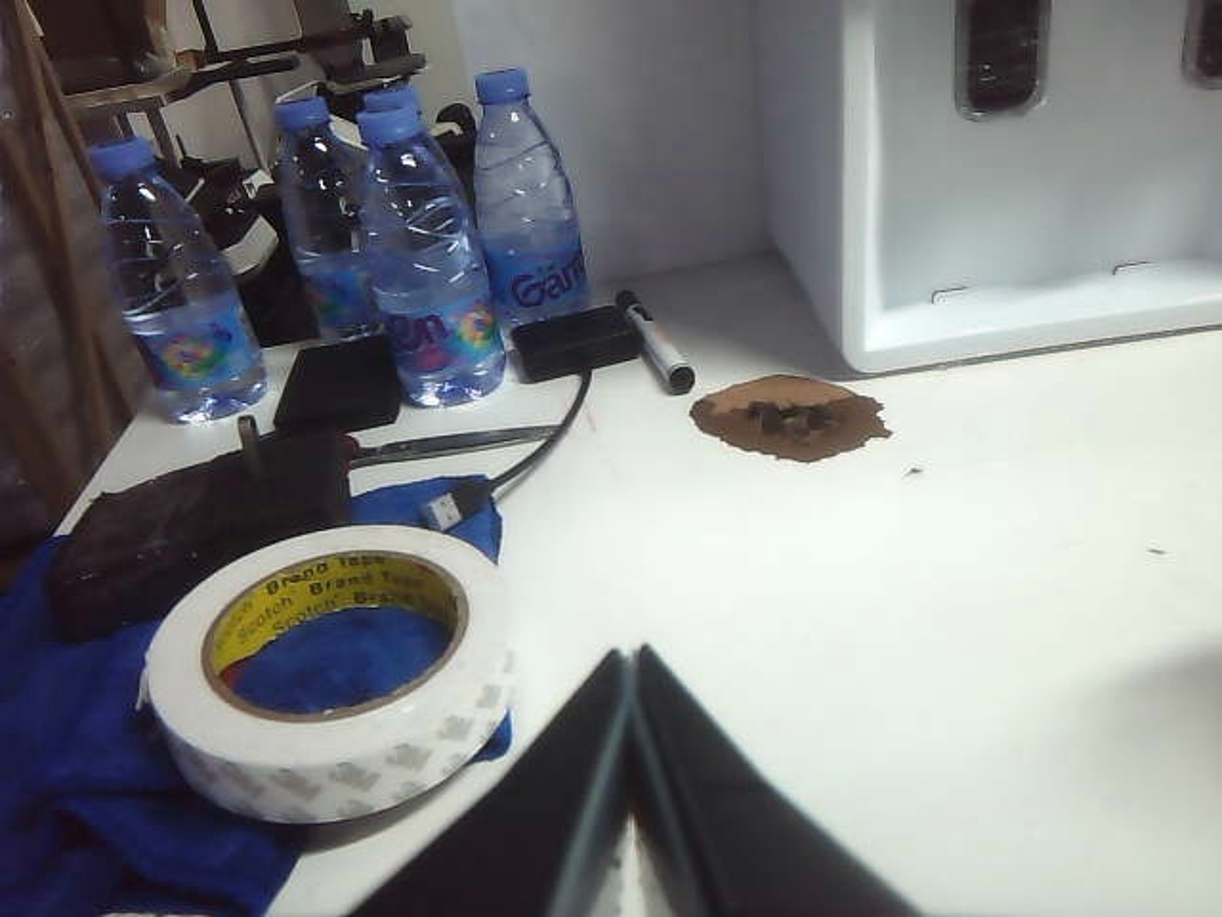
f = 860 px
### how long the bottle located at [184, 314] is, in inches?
Around 6.2 inches long.

